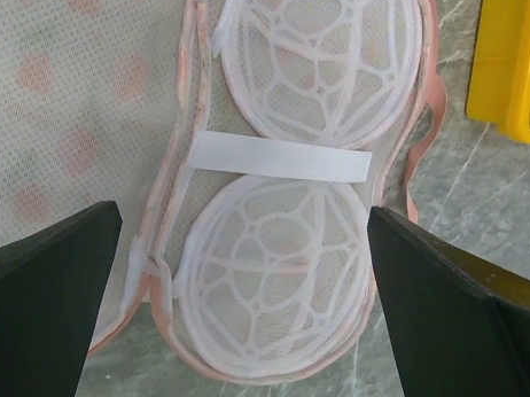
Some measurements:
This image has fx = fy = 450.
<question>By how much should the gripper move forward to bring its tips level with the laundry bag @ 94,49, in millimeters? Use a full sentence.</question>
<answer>For the fingertips to be even with the laundry bag @ 94,49, the arm must advance 123 mm.</answer>
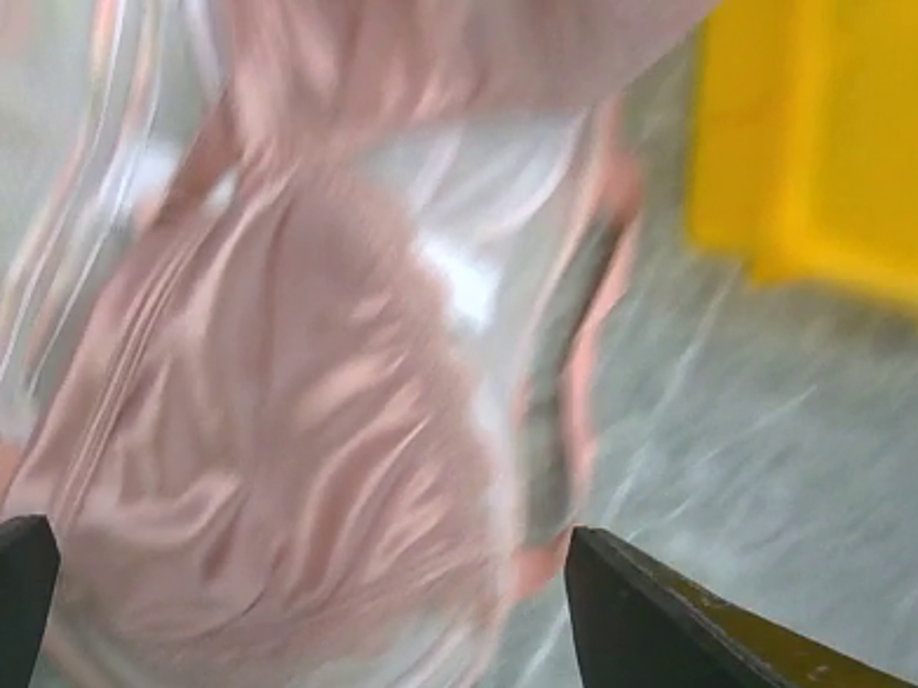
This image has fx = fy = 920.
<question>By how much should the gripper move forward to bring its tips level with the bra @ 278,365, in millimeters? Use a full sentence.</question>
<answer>For the fingertips to be even with the bra @ 278,365, the arm must advance 105 mm.</answer>
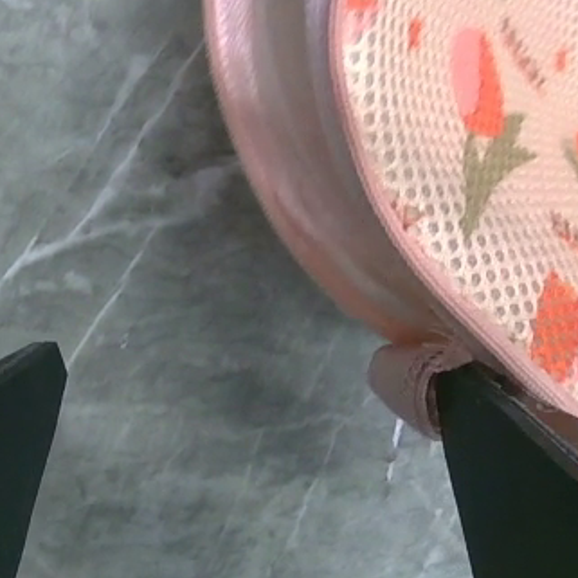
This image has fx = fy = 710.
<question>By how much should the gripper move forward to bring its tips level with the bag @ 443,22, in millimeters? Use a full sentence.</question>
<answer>For the fingertips to be even with the bag @ 443,22, the arm must advance 45 mm.</answer>
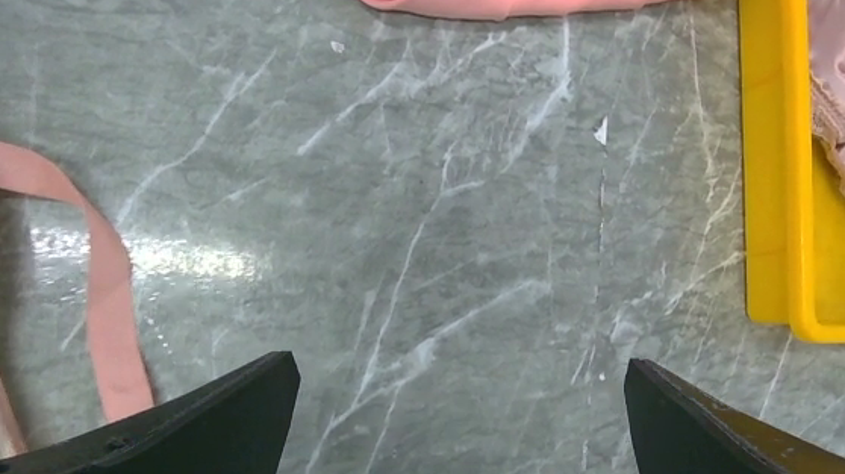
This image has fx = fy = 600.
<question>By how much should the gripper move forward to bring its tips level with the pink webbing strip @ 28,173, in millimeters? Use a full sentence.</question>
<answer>For the fingertips to be even with the pink webbing strip @ 28,173, the arm must advance 128 mm.</answer>
